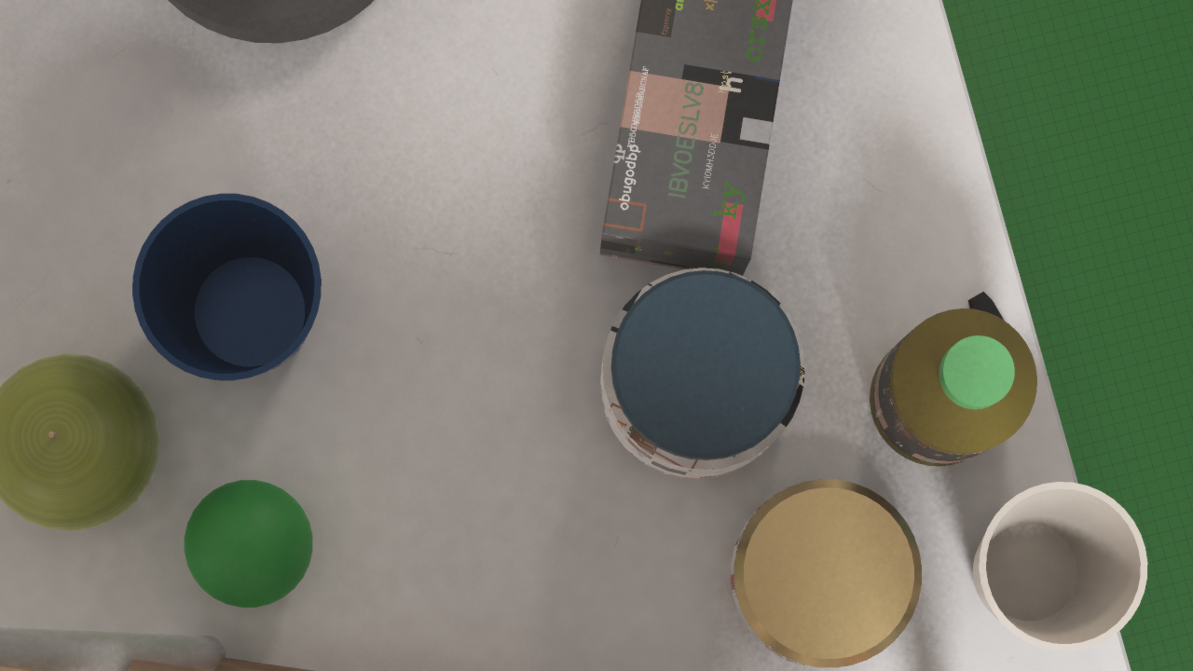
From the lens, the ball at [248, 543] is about 1.26 metres away.
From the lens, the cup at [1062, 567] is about 1.31 metres away.
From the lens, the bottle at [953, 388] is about 1.19 metres away.
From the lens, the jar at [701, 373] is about 1.23 metres away.
